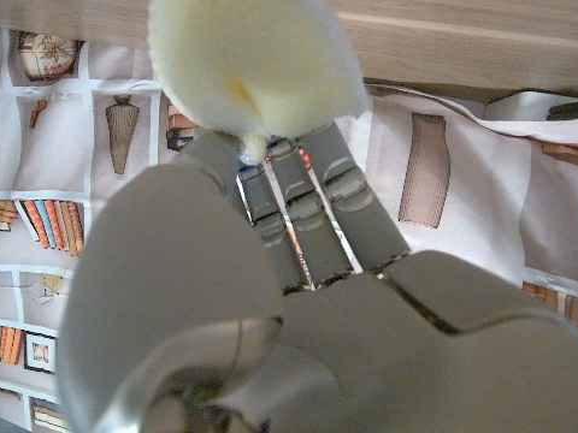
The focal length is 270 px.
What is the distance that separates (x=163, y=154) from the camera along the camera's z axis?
0.467 meters

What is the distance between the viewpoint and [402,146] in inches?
15.62

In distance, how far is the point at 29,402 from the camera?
584 mm

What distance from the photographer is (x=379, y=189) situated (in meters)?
0.401

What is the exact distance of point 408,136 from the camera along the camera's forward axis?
1.309 feet

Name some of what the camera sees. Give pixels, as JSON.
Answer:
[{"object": "sponge", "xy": [252, 63]}]

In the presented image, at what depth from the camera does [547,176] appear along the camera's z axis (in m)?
0.402

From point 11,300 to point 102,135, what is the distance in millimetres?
441

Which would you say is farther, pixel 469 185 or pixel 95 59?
pixel 95 59

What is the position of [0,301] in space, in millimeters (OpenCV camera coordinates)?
(-684, 185, 548)

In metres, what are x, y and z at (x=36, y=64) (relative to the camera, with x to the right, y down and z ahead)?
(-0.494, -0.274, 0.472)

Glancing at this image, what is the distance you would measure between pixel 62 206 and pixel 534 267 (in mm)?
803

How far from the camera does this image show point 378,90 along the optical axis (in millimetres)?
428

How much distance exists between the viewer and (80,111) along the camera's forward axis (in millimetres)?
478

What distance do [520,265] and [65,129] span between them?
2.527ft

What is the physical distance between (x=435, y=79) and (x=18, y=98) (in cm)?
74.9

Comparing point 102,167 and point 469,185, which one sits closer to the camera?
point 469,185

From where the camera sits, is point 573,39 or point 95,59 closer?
point 573,39
